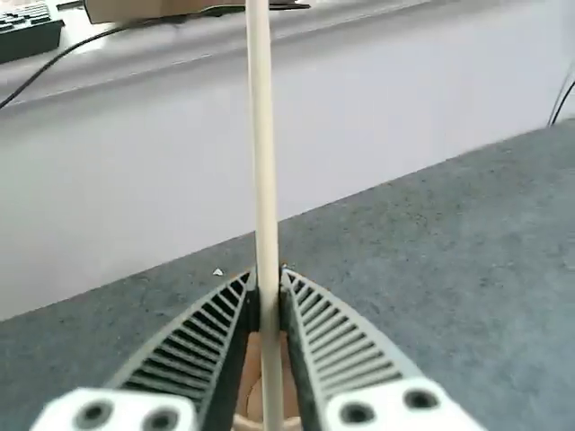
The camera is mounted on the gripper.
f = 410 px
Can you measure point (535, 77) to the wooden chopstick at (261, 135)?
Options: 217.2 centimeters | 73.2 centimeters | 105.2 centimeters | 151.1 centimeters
73.2 centimeters
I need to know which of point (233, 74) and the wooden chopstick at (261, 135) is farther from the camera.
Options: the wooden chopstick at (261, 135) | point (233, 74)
point (233, 74)
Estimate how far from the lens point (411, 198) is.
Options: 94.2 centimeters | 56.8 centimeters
56.8 centimeters
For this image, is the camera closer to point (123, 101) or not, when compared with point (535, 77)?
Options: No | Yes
Yes
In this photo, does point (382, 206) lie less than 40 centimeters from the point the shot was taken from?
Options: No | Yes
No
